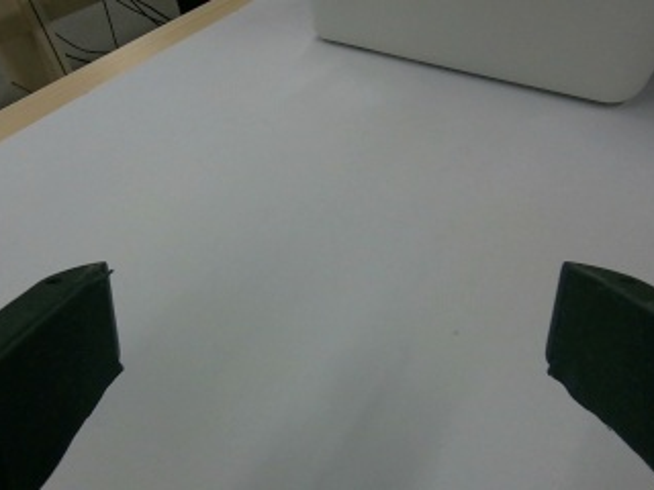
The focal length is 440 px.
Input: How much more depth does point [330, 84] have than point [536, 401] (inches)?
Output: 7.1in
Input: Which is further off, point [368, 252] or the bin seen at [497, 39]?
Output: the bin seen at [497, 39]
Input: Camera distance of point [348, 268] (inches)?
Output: 9.2in
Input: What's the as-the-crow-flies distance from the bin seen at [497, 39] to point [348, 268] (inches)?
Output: 8.4in
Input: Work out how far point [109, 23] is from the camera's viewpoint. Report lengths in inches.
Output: 65.0in
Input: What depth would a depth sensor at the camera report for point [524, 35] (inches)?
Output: 12.4in
